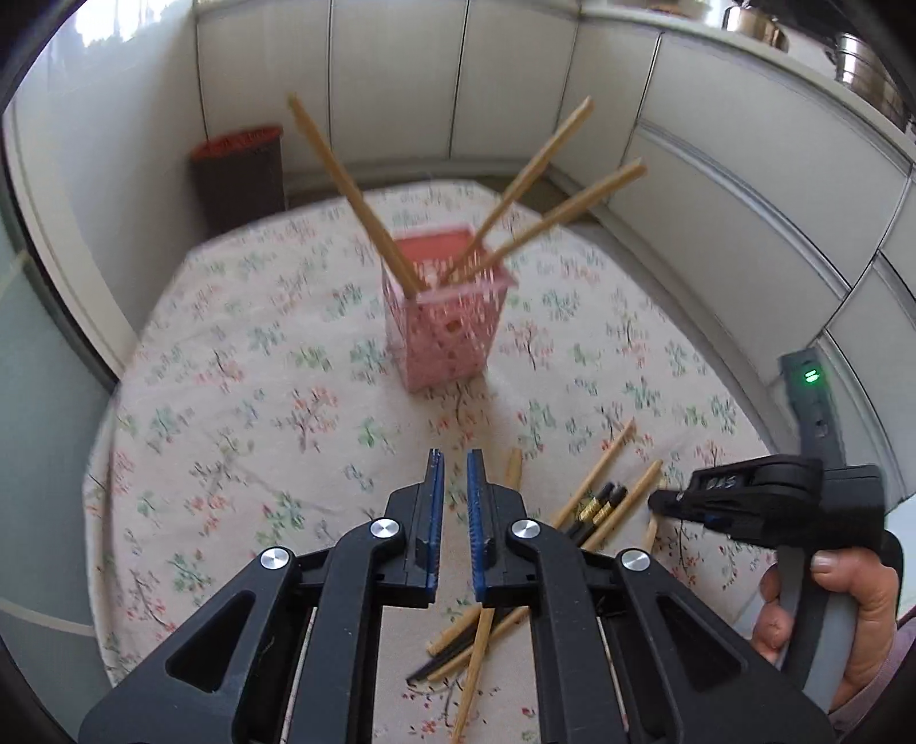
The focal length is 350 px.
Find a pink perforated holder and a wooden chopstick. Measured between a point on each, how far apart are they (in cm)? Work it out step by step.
Pink perforated holder: at (440, 334), depth ≈ 23.1 cm
Wooden chopstick: at (631, 171), depth ≈ 14.7 cm
Offset across the image ≈ 13.0 cm
Depth offset = 23.1 - 14.7 = 8.4 cm
Straight-line distance = √(offset across the image² + depth offset²) = √(13.0² + 8.4²) = 15.5 cm
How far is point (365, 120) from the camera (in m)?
0.858
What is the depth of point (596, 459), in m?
0.256
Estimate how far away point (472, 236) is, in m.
0.249
